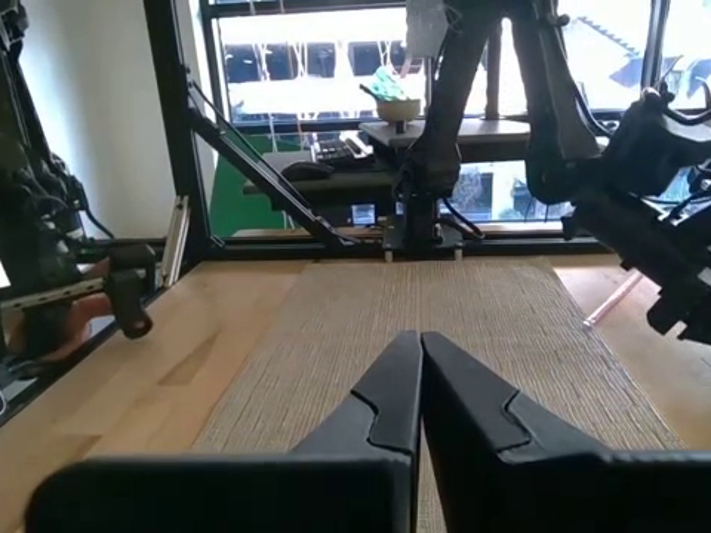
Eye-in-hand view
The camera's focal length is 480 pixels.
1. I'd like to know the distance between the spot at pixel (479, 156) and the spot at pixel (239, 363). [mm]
about 929 mm
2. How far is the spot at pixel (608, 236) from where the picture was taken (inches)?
about 17.5 in
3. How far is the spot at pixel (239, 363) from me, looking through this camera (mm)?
about 479 mm
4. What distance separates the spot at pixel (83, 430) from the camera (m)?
about 0.391 m
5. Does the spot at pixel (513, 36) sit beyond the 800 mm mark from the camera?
no
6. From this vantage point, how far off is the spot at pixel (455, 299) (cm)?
about 59.1 cm
